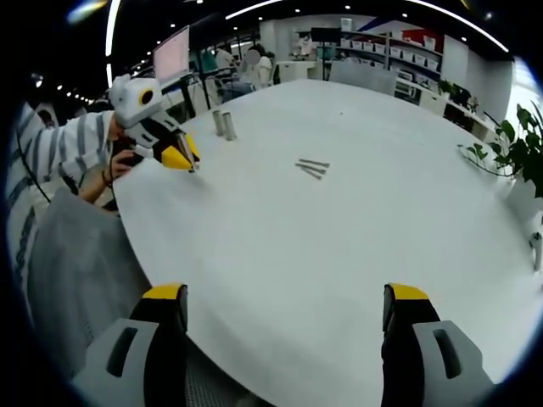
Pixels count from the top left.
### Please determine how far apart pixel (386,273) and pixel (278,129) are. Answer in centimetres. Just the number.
37.1

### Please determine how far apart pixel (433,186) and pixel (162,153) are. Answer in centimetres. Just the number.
44.9

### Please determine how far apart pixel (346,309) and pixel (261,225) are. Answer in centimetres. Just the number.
13.9

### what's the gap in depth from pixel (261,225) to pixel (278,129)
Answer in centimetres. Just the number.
17.9

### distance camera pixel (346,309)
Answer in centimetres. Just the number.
14.6

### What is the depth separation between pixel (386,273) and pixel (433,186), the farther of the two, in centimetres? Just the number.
7.8

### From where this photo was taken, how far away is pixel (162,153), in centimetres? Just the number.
20.1

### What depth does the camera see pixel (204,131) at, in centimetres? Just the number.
45.0

